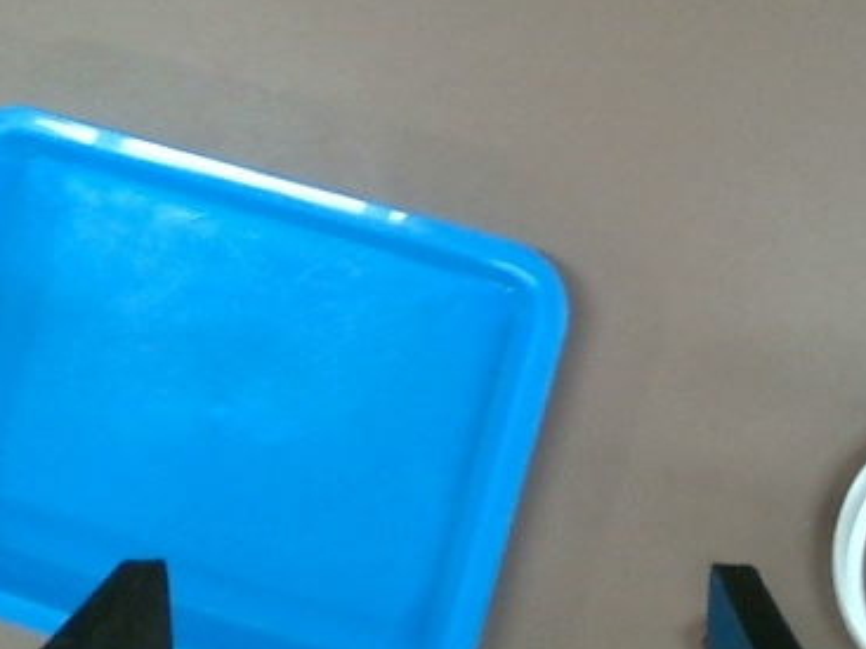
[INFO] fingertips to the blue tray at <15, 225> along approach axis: 13.6 inches
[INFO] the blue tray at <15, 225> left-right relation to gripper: left
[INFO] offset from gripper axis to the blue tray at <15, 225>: 10.1 inches to the left, 2.2 inches up
